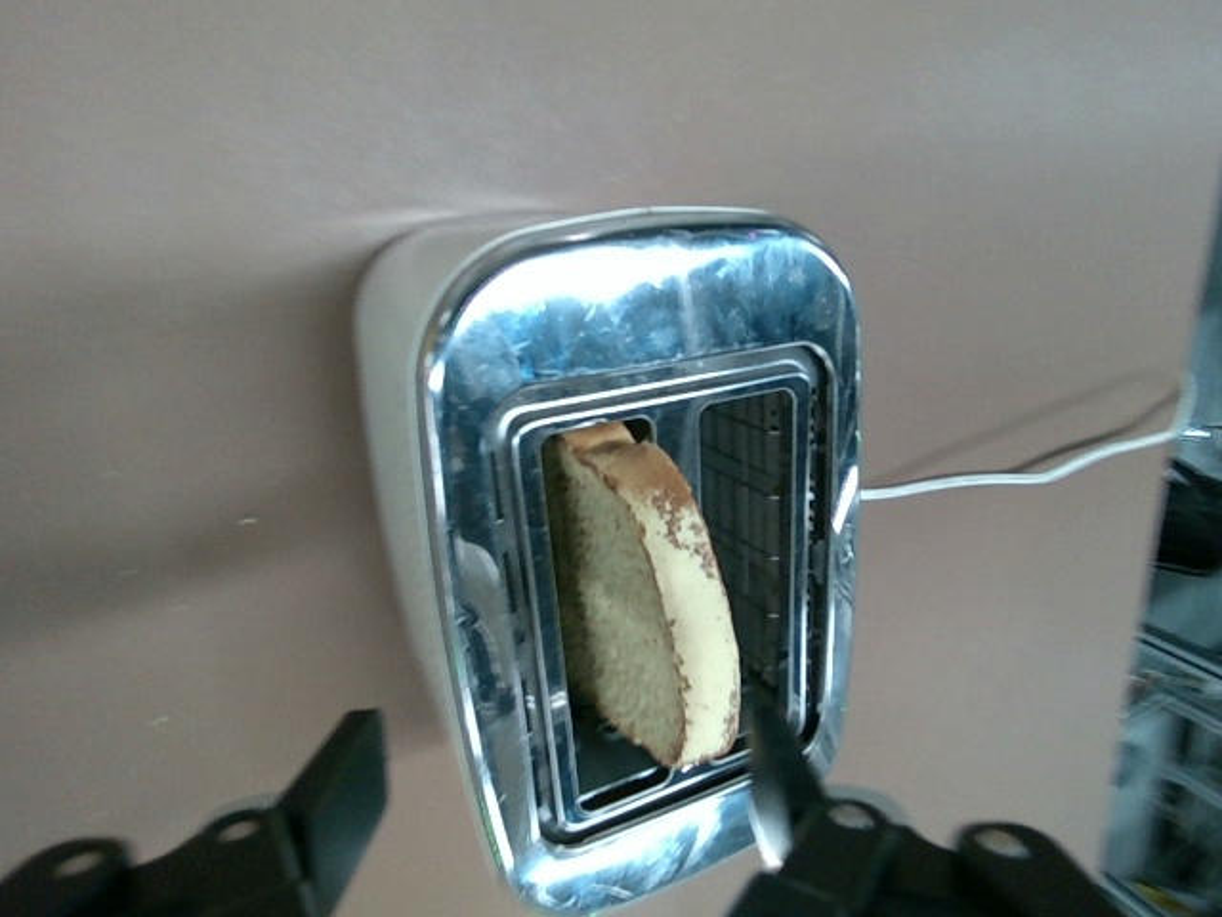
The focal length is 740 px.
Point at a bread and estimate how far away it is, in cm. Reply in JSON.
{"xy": [640, 595], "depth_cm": 19.6}
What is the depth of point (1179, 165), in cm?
55.5
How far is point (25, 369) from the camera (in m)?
0.297
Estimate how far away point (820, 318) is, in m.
0.235
